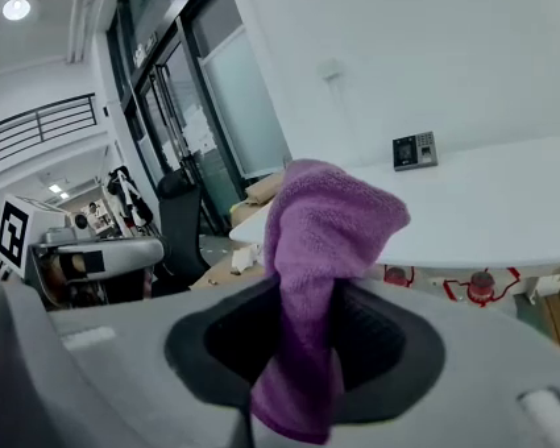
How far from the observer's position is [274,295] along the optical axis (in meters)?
0.100

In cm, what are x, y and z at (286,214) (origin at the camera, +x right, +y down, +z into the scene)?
(0.4, -0.5, 10.9)

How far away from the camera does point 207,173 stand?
231.9 centimetres

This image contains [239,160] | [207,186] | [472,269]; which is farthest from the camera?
[207,186]

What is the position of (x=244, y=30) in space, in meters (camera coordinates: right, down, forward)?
(-0.334, -1.505, 1.122)

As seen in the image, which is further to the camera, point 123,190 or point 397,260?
point 123,190

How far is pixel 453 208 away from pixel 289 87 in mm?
969

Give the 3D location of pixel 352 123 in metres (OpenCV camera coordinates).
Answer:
(0.351, -0.480, 0.838)

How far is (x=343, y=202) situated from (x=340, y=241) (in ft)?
0.067

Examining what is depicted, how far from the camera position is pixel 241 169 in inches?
77.27

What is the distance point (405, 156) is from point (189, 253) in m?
1.260

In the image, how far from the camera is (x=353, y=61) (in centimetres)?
66.4

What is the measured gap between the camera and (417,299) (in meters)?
0.069

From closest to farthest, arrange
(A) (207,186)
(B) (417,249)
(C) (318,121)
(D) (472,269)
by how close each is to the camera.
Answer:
1. (D) (472,269)
2. (B) (417,249)
3. (C) (318,121)
4. (A) (207,186)

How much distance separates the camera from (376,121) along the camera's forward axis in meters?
0.771

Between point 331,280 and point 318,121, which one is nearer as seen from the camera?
point 331,280

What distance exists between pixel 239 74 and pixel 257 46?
0.644 meters

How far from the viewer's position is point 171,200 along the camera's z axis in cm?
134.4

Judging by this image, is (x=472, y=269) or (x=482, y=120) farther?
(x=482, y=120)

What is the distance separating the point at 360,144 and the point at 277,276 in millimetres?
958

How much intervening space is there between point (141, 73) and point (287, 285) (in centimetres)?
344.1

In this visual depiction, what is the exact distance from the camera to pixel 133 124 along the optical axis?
318.3 centimetres

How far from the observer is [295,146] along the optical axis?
1079mm
